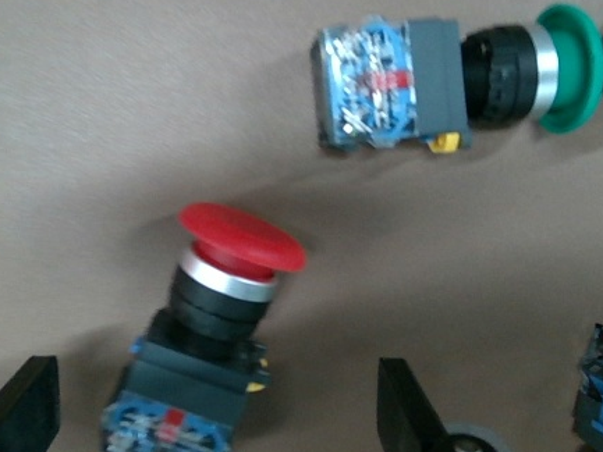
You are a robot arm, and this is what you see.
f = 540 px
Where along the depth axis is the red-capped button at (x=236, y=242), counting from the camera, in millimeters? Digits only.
143
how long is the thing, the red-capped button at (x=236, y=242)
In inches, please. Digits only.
1.4
